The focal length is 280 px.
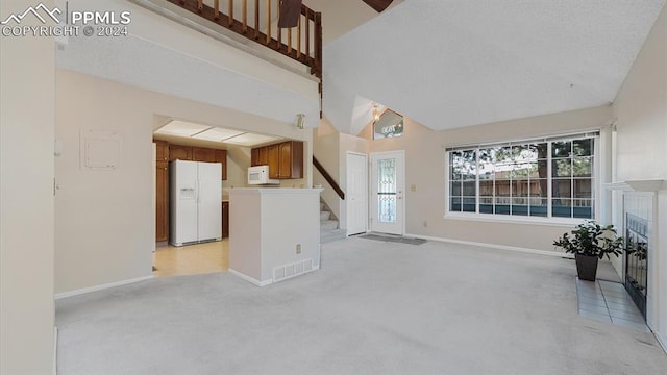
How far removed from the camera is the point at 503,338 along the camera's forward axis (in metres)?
2.05

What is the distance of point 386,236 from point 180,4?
536 centimetres

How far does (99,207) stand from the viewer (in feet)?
10.1

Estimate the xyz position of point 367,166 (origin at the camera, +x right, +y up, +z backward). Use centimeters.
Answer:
(85, 54, -699)

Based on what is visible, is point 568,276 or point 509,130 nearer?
point 568,276

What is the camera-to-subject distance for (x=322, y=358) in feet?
5.86

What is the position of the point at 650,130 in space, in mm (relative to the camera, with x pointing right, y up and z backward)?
(2645, 473, -2326)

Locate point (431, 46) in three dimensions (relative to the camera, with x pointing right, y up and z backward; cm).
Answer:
(132, 190, -375)

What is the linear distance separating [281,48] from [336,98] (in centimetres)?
247

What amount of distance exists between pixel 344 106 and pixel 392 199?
7.97ft

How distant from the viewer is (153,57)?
2842mm

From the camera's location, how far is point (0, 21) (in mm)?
1101

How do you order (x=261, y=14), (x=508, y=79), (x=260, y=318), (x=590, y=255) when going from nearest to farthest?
(x=260, y=318), (x=590, y=255), (x=508, y=79), (x=261, y=14)

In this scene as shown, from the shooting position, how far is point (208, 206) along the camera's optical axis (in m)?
5.68

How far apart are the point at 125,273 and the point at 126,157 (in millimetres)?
1343

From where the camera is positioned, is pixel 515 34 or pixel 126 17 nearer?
pixel 126 17

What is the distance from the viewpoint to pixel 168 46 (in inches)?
109

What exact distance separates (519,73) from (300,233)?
3711mm

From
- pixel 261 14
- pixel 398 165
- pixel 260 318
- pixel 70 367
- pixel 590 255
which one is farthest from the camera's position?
pixel 398 165

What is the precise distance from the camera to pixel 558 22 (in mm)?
2652

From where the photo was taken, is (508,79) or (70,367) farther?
(508,79)

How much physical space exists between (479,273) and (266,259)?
2.73 m

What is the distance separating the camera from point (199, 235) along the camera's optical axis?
553cm
